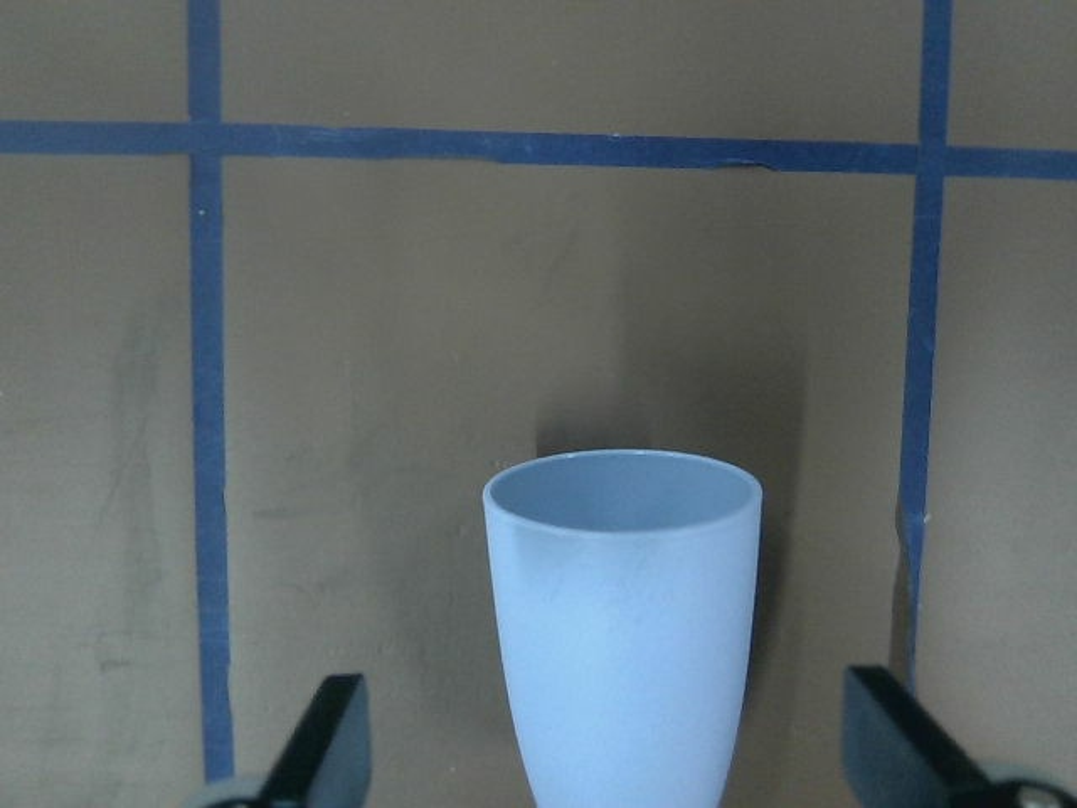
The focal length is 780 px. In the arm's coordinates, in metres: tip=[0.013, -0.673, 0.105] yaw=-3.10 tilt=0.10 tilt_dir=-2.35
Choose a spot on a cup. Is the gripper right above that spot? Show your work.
Cup: pixel (626, 547)
Going straight down, the gripper lands at: (576, 622)
Gap right in the picture ≈ 0.012 m
Gap up in the picture ≈ 0.021 m
Picture right, in the arm's axes = (cos(yaw), sin(yaw)) = (cos(-3.10), sin(-3.10)) = (-0.999, -0.042)
Picture up, in the arm's axes = (-sin(yaw), cos(yaw)) = (0.042, -0.999)
Move = gap right · picture right + gap up · picture up = 0.012 · (-0.999, -0.042) + 0.021 · (0.042, -0.999) = (-0.011, -0.021) m
Target = tip + move = (0.013, -0.673) + (-0.011, -0.021) = (0.002, -0.694) m
Distance to move = √((-0.011)² + (-0.021)²) = 0.024 m
Lined up (within 0.02 m)? 0.024 ≥ 0.02, so no
